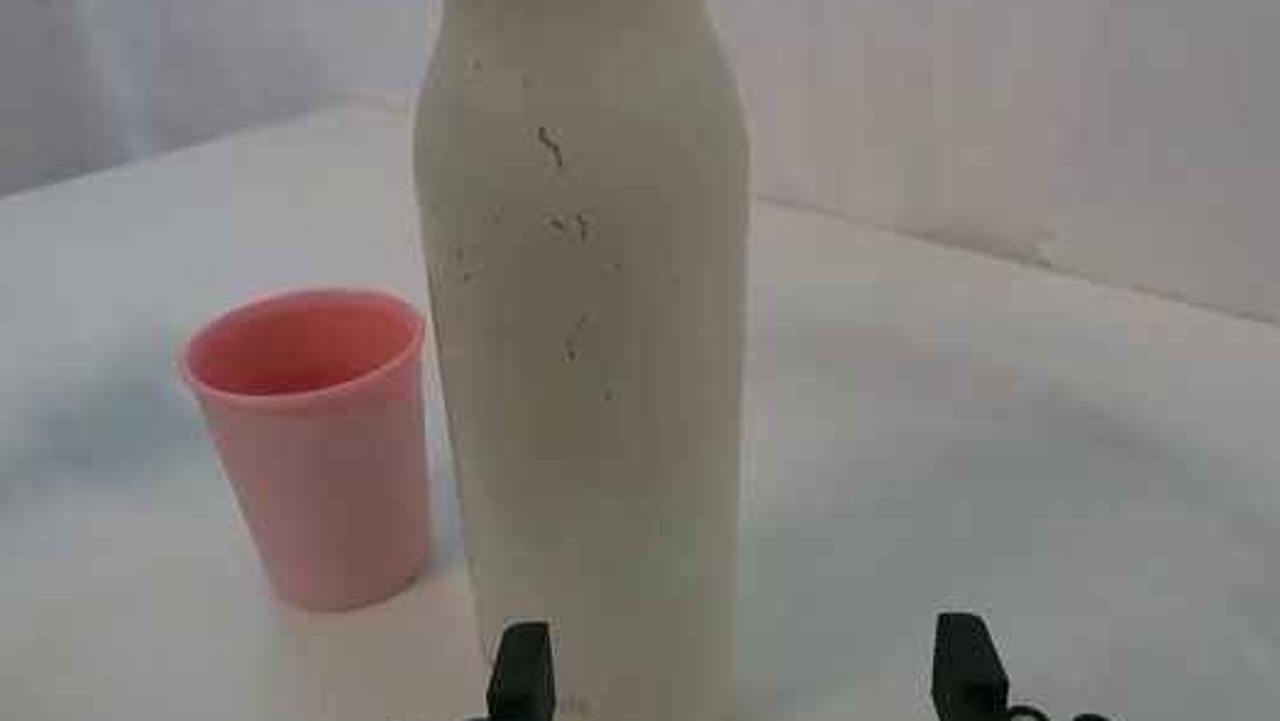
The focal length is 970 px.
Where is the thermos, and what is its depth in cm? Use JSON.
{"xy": [580, 326], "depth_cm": 18.1}
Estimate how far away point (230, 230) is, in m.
0.572
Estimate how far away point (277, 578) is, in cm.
29.4
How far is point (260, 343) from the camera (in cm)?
29.9
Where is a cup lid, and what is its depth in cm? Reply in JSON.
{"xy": [313, 443], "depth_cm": 26.2}
